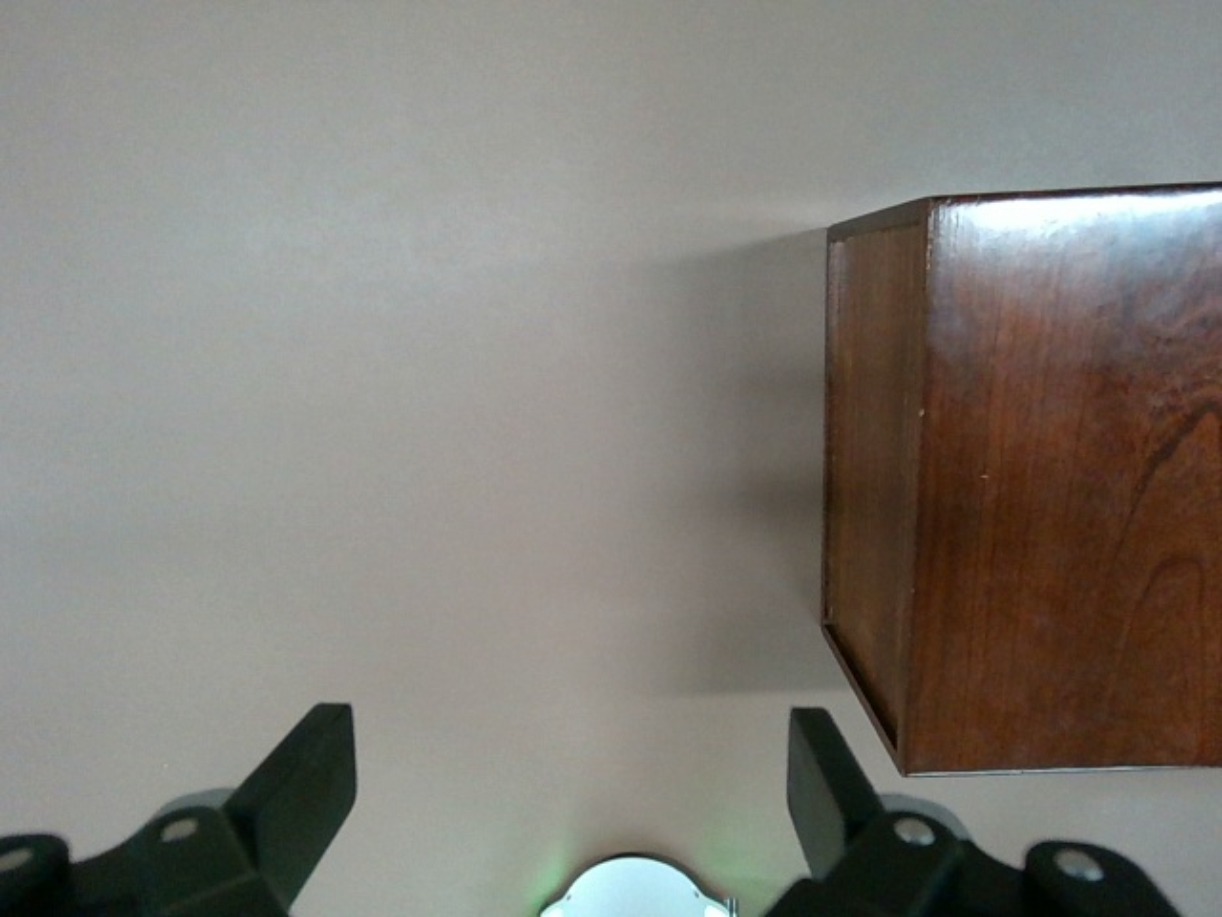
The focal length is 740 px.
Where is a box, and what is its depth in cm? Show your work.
Location: (1024, 467)
Opposite edges: (1022, 193), (1022, 768)
Size in the image = 768 − 193 = 575 px
True size ≈ 34.4 cm
Depth = focal length × true size / size in the image = 740 × 34.4 / 575 = 44.3 cm
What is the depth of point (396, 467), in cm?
64.8
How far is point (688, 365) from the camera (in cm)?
62.1
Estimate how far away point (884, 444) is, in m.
0.479
